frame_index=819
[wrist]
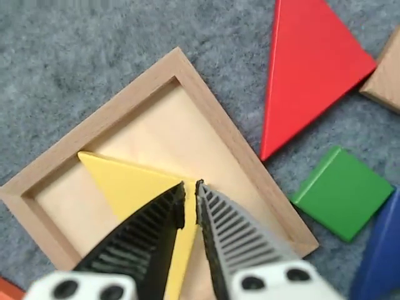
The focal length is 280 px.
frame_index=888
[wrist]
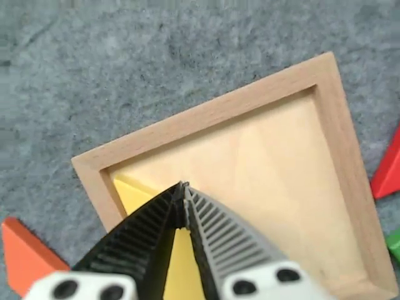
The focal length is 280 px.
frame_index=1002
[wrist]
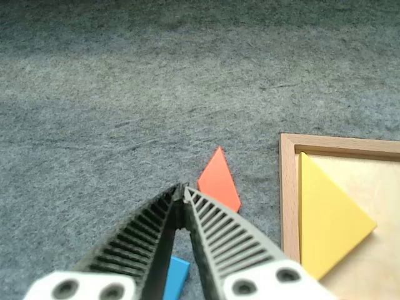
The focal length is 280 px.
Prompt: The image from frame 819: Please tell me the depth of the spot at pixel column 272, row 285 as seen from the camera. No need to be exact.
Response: 7 centimeters.

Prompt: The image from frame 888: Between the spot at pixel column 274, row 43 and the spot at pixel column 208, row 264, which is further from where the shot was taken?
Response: The spot at pixel column 274, row 43 is farther.

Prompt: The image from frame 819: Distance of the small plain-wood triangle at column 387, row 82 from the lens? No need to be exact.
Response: 13 centimeters, roughly.

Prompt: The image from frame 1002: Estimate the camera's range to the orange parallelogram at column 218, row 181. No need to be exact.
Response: About 20 centimeters.

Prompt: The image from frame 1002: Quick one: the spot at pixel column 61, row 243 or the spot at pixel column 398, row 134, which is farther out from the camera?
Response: The spot at pixel column 398, row 134 is farther.

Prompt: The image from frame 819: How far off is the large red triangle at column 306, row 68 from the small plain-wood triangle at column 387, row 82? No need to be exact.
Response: The distance is about 4 centimeters.

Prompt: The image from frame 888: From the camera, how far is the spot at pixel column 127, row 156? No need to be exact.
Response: I'd say 13 centimeters.

